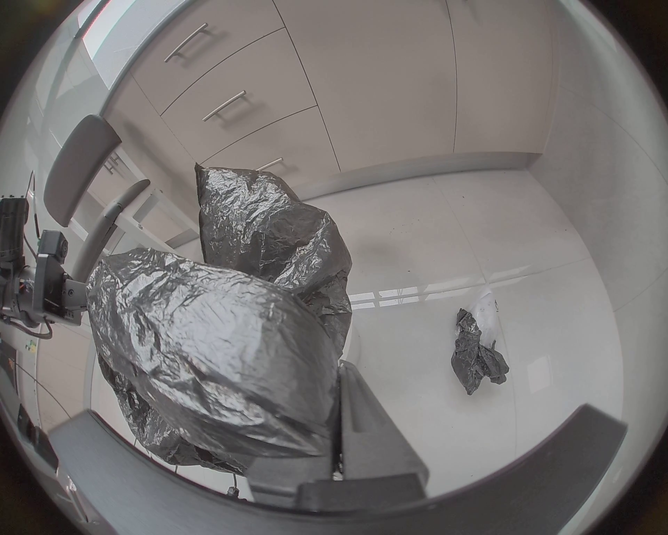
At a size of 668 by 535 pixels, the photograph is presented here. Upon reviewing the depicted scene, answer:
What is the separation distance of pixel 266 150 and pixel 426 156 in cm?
50.0

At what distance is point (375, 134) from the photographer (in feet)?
1.423

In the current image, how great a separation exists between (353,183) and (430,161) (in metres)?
0.298

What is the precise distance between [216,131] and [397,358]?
0.771 meters

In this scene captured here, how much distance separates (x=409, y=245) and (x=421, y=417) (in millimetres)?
406

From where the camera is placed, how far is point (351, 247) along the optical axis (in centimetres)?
52.4

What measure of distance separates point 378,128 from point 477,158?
1.347 ft

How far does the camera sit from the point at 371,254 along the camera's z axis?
1.610ft

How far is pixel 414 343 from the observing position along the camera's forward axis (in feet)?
1.134

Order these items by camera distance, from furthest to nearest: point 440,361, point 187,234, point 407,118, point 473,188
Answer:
point 187,234 > point 473,188 > point 407,118 > point 440,361

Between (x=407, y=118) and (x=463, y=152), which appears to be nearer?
(x=407, y=118)

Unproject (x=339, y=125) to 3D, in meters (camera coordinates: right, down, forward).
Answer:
(0.016, -0.390, 0.417)

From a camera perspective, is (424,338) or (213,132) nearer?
(424,338)

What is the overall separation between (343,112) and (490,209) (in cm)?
52.3

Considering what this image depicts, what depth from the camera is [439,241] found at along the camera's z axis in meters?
0.445

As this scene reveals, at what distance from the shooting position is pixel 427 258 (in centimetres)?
43.4

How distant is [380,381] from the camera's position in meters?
0.326

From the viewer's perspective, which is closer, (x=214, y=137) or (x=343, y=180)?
(x=214, y=137)

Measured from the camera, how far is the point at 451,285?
379mm

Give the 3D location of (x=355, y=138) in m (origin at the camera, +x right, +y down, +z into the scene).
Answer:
(0.063, -0.369, 0.447)

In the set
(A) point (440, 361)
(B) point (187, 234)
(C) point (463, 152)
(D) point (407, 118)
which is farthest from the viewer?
(B) point (187, 234)

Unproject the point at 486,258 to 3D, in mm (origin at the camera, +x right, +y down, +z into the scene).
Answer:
(396, -23, 378)

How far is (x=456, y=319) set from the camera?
1.113 ft
